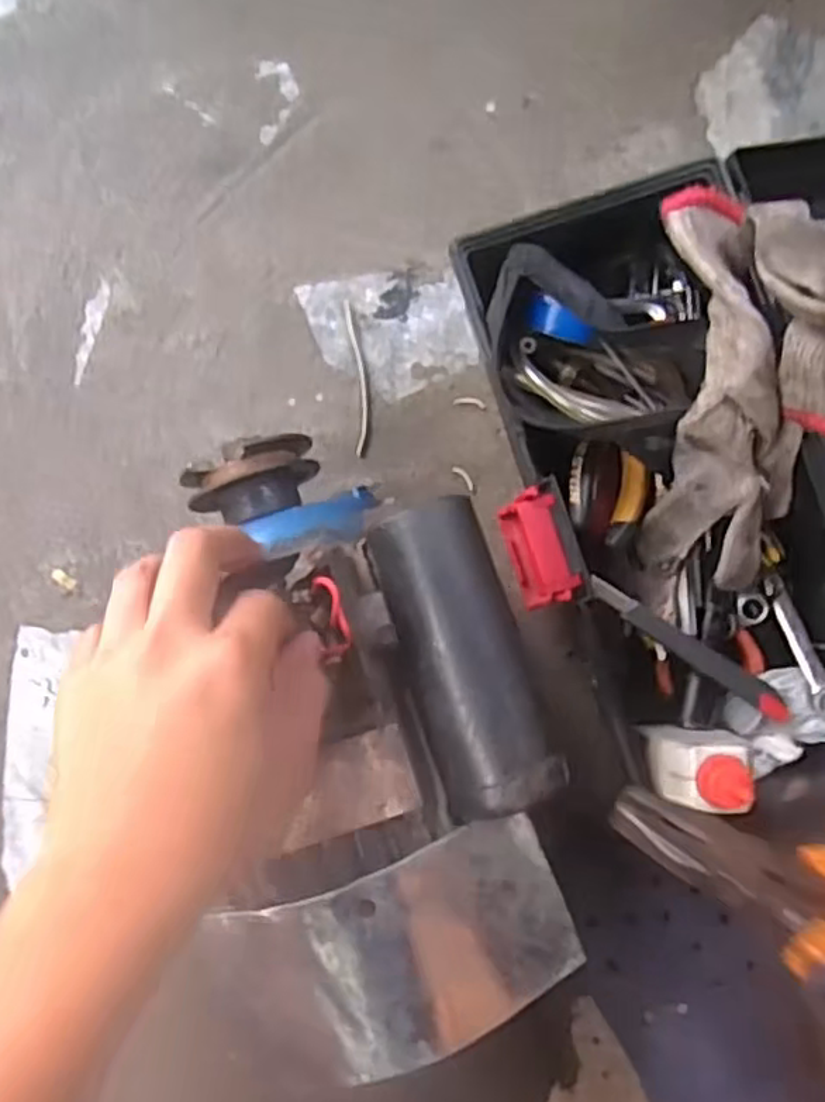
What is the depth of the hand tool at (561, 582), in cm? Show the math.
Edge pixels: (522, 491), (775, 722)
Real size across the line of sight ~ 20.1 cm
Size in pixels = sqrt((775 - 522)**2 + (722 - 491)**2) = 343 px
Focal length ~ 850 px
Distance = focal length * real size / size in pixels = 850 * 20.1 / 343 = 49.8 cm
